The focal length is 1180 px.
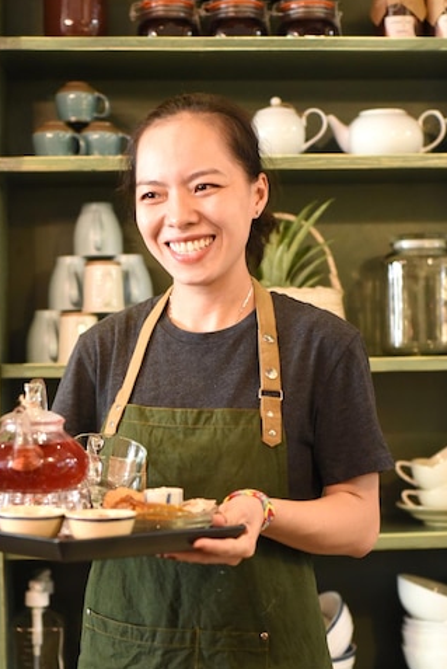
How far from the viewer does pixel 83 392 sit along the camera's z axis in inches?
65.2

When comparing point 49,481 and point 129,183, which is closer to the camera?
point 49,481

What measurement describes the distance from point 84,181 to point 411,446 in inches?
40.5

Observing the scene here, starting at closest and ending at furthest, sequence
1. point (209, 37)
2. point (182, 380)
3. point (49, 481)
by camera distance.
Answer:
point (49, 481) → point (182, 380) → point (209, 37)

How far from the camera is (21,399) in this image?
56.8 inches

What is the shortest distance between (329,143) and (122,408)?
59.0 inches

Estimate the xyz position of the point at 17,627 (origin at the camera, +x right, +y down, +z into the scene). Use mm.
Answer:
(-460, 654, 2623)

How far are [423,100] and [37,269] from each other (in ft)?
3.45

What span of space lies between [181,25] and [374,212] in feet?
2.23

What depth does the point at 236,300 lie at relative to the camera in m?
1.60

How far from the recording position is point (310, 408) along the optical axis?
1.55 metres

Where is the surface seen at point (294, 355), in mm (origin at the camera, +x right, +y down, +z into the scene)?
(94, 28, 1559)

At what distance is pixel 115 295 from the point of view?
2.65 m

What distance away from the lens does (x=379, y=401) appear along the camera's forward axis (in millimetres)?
2938

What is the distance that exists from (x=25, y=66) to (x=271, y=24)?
594 millimetres

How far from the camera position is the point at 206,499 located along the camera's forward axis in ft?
4.84

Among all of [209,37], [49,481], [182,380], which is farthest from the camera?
[209,37]

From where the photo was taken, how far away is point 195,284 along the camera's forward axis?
1.54 meters

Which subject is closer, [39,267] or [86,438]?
[86,438]

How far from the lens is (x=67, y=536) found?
4.19 feet

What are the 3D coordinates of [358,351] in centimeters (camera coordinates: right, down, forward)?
(18, 2, 156)

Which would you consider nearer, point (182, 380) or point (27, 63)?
point (182, 380)

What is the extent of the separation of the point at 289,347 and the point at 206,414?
0.14m
